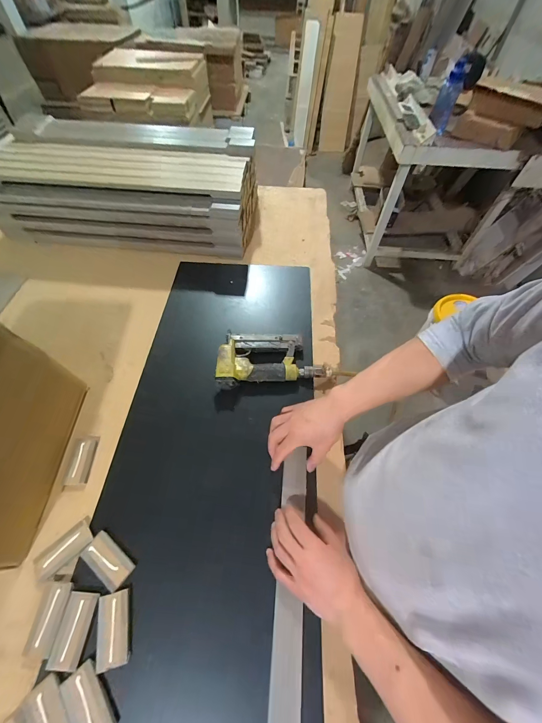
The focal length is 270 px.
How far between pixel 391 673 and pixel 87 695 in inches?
14.84

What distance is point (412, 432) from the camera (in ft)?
1.182

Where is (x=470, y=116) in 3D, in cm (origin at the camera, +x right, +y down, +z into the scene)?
(102.5, -125.7, 140.4)

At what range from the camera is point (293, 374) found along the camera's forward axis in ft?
1.890

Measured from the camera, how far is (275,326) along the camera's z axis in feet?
2.281

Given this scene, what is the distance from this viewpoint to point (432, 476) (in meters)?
0.268

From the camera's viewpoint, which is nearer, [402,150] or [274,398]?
[274,398]

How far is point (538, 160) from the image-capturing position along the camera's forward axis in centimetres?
142.5

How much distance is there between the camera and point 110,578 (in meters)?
0.409

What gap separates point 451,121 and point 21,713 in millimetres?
2600

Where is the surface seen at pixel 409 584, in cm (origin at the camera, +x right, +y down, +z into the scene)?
(14.7, 23.6, 29.0)

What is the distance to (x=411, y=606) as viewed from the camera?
0.291m

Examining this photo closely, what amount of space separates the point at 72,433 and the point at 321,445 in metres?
0.464

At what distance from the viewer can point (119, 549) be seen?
1.417 feet

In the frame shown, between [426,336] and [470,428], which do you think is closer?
[470,428]

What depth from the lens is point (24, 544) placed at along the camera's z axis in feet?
1.383

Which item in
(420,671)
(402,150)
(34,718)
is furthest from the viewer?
(402,150)

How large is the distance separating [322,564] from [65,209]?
979 millimetres

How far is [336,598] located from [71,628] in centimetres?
37.1

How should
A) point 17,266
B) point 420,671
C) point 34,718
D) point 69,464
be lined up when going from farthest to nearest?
point 17,266, point 69,464, point 34,718, point 420,671

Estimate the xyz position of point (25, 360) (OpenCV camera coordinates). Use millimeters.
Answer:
(-395, -1, 441)

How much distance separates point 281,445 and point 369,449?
144mm

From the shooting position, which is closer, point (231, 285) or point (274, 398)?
point (274, 398)
